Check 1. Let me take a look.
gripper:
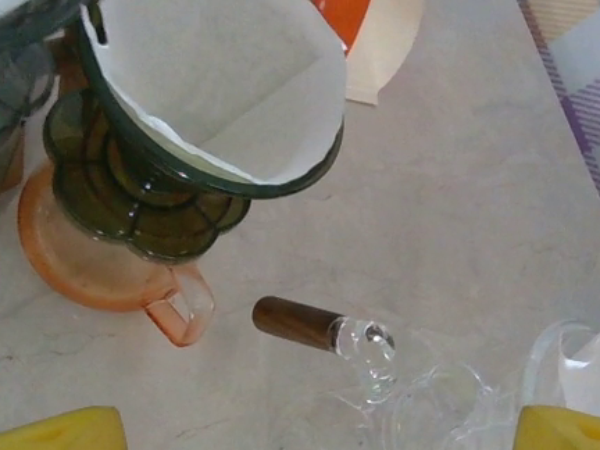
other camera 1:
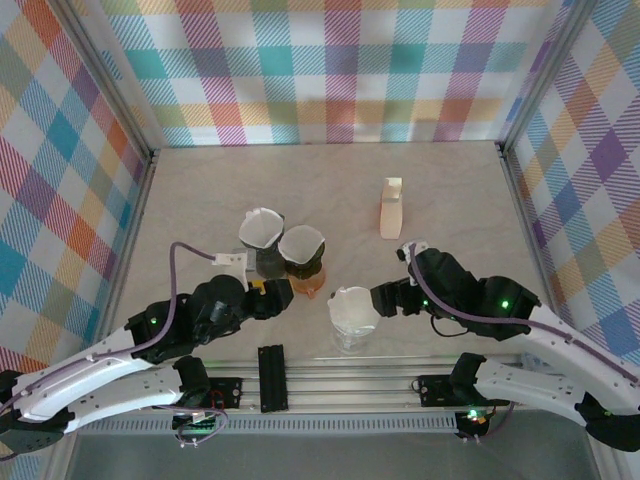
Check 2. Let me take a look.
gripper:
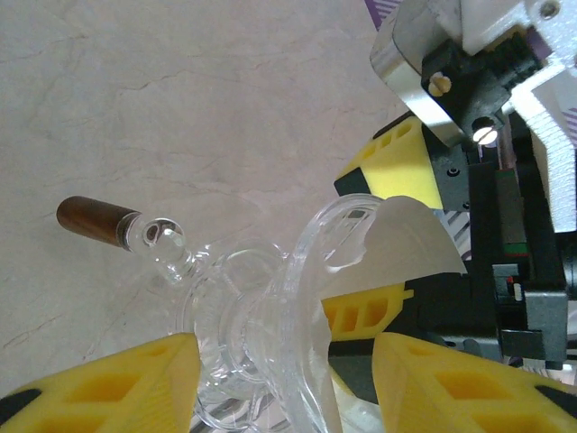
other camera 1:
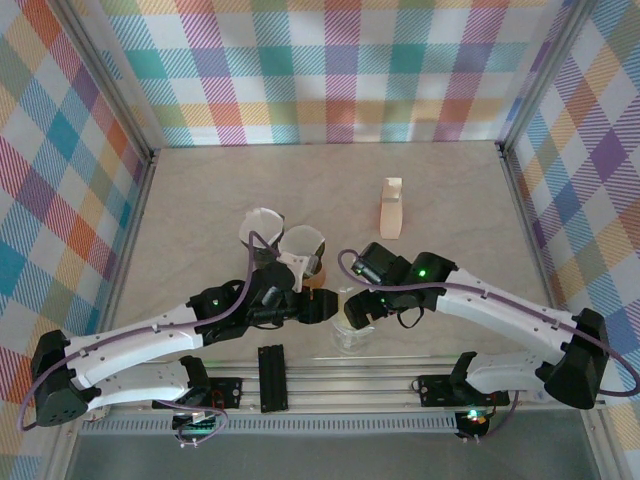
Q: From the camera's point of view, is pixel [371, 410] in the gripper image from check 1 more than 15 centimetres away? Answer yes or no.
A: Yes
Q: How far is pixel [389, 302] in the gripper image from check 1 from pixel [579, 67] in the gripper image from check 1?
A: About 56.1 centimetres.
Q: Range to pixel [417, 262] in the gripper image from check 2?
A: Close to 14.3 centimetres.
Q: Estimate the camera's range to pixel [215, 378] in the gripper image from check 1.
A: Somewhere near 32.7 centimetres.
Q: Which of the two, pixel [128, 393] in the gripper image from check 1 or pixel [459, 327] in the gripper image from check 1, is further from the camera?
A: Pixel [459, 327] in the gripper image from check 1.
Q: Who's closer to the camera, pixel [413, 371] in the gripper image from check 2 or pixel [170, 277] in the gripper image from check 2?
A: That would be pixel [413, 371] in the gripper image from check 2.
